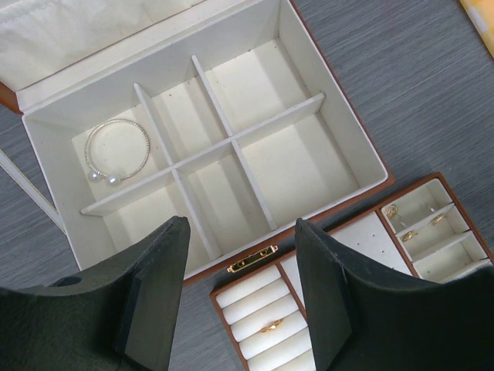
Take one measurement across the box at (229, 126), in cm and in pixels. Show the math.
Physical size ≈ 22.1 cm
Edge pixels: (58, 210), (333, 75)
Apparent size = √((333 - 58)² + (210 - 75)²) = 306 px
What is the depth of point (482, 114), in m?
0.271
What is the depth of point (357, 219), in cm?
24.3
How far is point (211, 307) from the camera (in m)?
0.262
